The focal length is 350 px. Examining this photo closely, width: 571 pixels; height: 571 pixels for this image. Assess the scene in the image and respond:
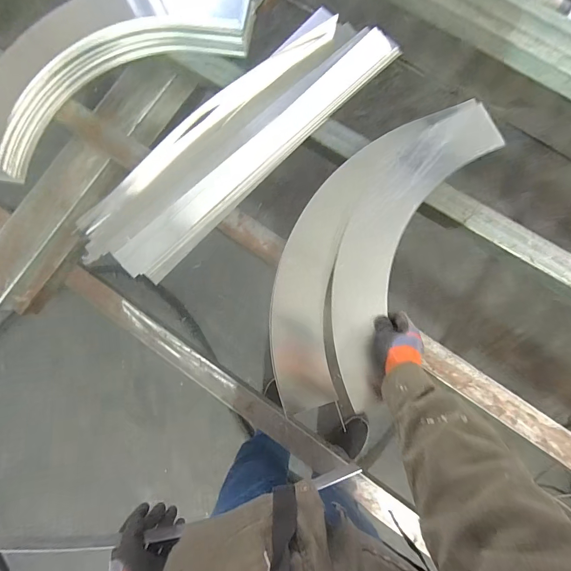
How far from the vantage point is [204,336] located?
138.9 centimetres

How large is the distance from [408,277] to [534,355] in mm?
507

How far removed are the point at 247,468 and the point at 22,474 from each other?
3.430ft

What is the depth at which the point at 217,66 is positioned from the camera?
788 millimetres

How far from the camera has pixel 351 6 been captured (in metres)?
1.448

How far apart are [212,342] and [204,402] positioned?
0.236 meters

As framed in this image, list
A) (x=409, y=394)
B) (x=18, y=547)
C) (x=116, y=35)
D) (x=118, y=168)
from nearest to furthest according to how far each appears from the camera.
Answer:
(x=409, y=394) → (x=116, y=35) → (x=118, y=168) → (x=18, y=547)

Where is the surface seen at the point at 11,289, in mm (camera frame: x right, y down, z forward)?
(-653, 11, 777)

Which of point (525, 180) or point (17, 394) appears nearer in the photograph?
point (17, 394)

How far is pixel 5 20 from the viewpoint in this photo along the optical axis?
1.476m

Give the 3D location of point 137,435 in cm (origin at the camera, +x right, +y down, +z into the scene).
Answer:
(-56.1, 56.5, 127.0)

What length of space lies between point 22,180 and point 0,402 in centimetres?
104.0

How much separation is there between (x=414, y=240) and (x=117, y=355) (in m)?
1.200

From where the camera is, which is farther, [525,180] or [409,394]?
[525,180]

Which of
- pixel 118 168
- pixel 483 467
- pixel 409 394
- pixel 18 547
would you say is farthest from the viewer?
pixel 18 547

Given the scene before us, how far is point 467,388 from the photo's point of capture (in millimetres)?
700

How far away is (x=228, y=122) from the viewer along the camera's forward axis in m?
0.767

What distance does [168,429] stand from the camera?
4.147 feet

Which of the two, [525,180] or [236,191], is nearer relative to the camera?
[236,191]

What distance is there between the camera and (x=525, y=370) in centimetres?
133.5

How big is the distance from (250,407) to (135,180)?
57.5 cm

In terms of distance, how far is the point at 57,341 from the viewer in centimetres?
134.5

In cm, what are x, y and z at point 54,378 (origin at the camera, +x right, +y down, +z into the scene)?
(-93.9, 37.8, 133.7)
